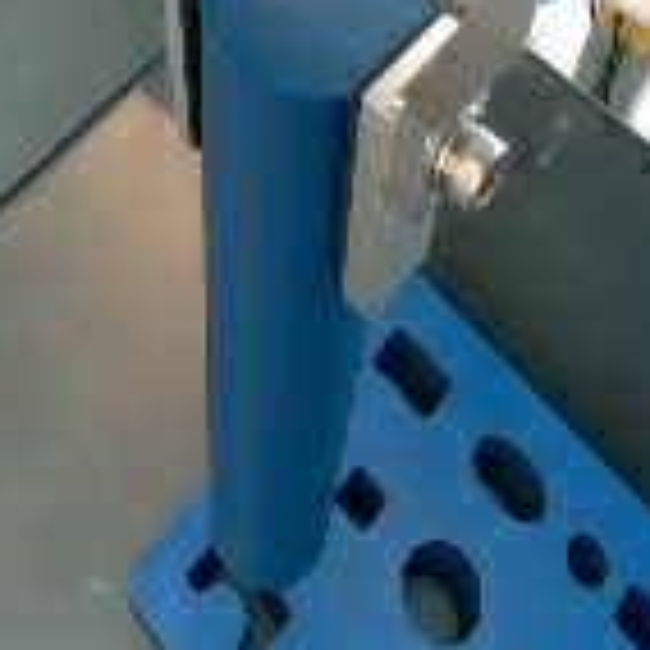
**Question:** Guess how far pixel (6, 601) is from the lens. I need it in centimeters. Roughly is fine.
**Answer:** The camera is 41 centimeters from pixel (6, 601).

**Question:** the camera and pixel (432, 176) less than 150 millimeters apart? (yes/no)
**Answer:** yes

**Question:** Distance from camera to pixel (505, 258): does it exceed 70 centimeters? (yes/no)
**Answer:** no

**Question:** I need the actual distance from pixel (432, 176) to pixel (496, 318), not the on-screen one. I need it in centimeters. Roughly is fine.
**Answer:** Estimated: 39 centimeters.

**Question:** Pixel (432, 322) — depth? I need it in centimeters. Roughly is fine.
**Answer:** 45 centimeters.

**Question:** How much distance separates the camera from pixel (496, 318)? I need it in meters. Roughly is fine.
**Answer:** The depth is 0.49 meters.

